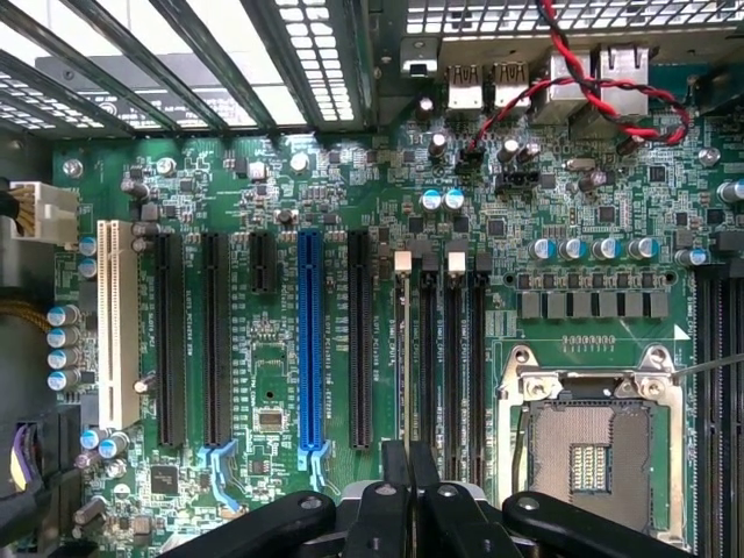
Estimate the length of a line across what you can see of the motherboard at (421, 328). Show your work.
Real size ~ 28.3 cm
Edges: (50, 334), (725, 324)
Size in the image = sqrt((725 - 50)**2 + (334 - 324)**2) = 675 px
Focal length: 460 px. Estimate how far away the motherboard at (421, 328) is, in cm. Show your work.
Depth = focal length * real size / size in the image = 460 * 28.3 / 675 = 19.3 cm
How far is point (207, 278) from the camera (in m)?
0.195
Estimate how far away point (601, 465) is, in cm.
19.0
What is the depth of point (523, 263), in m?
0.192
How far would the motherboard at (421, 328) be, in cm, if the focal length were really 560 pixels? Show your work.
Depth = focal length * real size / size in the image = 560 * 28.3 / 675 = 23.5 cm
